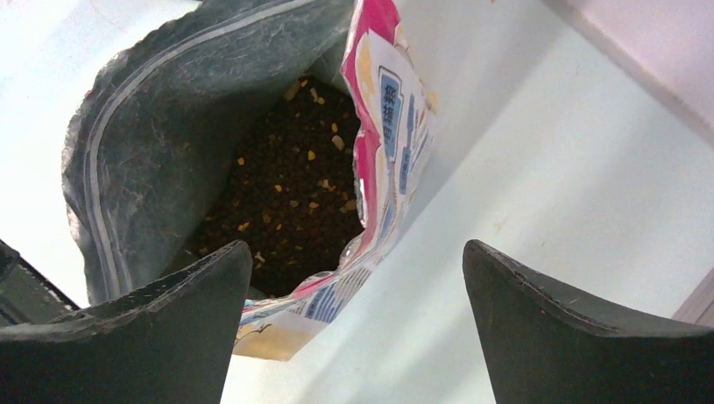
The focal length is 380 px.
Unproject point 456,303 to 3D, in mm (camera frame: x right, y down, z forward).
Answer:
(129, 132, 489)

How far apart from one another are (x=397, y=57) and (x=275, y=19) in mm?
70

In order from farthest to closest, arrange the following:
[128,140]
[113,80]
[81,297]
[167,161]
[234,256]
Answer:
[81,297] → [167,161] → [128,140] → [113,80] → [234,256]

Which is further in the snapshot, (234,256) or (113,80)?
(113,80)

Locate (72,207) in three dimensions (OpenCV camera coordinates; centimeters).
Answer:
(-13.5, 0.2, 17.7)

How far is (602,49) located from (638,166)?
0.535ft

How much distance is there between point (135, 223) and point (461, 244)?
38.1cm

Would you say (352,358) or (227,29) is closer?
(227,29)

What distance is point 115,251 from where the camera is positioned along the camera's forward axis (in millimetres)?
202

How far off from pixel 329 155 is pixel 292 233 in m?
0.085

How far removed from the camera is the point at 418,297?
0.488 metres

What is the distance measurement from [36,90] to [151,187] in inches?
15.79

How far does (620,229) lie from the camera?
0.494 m

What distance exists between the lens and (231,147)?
353 mm

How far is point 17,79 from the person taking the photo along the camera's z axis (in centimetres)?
48.3

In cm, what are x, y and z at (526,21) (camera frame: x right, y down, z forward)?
(22.6, -24.1, 49.7)

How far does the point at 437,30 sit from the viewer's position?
0.494 m

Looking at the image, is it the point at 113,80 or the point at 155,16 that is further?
the point at 155,16

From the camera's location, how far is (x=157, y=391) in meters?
0.081

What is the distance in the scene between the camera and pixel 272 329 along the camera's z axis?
0.320 meters

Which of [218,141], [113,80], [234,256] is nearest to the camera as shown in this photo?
[234,256]

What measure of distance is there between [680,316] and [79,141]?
67.1cm

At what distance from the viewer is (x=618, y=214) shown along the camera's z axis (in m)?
0.495
